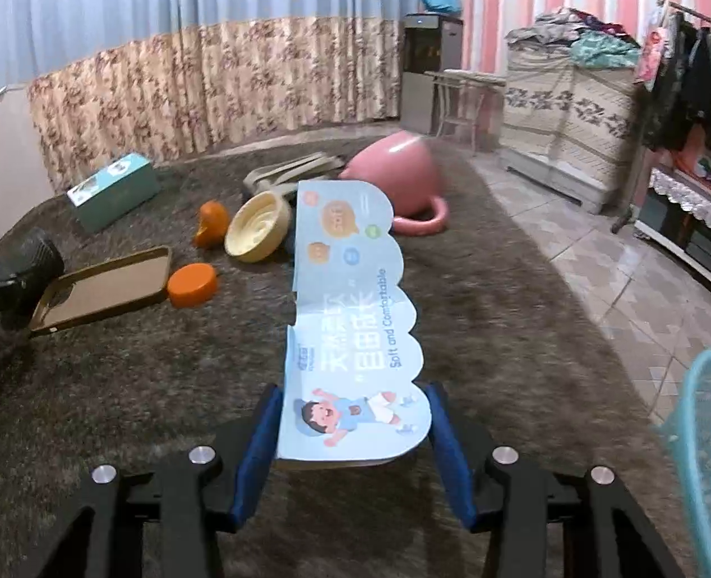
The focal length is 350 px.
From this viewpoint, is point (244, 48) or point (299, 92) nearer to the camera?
point (244, 48)

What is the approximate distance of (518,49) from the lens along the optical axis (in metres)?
1.444

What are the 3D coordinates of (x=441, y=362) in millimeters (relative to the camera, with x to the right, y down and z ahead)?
(49, 41, 189)

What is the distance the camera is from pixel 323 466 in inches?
3.86

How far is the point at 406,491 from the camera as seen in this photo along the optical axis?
0.133m

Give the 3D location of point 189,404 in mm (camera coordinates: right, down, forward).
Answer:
(-90, 62, 164)

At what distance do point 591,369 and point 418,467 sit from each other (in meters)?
0.131

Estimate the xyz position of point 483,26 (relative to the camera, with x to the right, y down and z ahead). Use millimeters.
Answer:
(969, -2000, 1922)

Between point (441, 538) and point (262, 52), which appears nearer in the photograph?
point (441, 538)

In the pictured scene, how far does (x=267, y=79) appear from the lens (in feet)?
6.915

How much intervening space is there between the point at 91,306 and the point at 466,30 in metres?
2.956

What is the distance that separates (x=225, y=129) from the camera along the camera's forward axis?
215.2 cm

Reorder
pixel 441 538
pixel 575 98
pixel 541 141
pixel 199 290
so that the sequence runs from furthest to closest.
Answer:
pixel 541 141, pixel 575 98, pixel 199 290, pixel 441 538

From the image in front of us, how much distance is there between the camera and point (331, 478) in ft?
0.452

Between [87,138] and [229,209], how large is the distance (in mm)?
2200

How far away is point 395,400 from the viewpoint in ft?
0.371

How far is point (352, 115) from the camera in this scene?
2620 mm

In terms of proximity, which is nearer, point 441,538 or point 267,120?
point 441,538

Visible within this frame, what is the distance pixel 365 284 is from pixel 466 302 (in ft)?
0.328

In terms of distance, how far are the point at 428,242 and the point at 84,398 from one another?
278 mm

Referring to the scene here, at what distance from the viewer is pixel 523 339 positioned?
20.0cm

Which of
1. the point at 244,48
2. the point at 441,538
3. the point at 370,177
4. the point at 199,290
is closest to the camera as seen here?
the point at 441,538

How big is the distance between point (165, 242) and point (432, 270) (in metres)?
0.247
